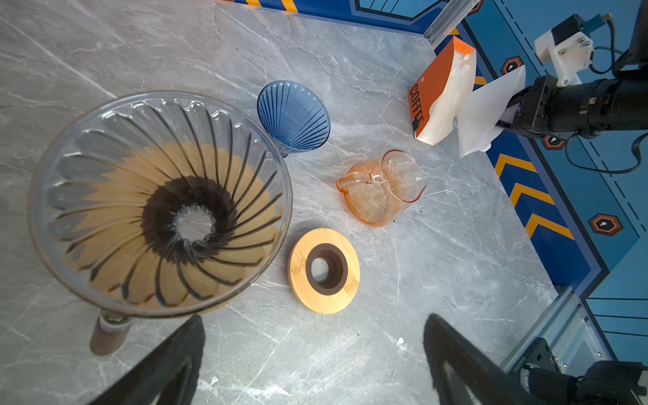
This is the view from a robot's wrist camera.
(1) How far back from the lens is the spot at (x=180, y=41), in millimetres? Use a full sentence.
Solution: The depth of the spot at (x=180, y=41) is 340 mm.
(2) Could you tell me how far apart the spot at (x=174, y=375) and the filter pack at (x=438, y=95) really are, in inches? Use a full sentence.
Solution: Taking depth into account, the spot at (x=174, y=375) and the filter pack at (x=438, y=95) are 20.4 in apart.
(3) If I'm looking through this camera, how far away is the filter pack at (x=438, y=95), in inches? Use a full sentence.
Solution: The filter pack at (x=438, y=95) sits 17.2 in from the camera.
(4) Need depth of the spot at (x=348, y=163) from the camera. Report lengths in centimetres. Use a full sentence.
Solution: The distance from the camera to the spot at (x=348, y=163) is 39.6 cm.
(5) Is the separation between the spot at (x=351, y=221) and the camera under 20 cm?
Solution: no
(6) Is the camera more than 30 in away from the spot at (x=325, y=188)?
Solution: no
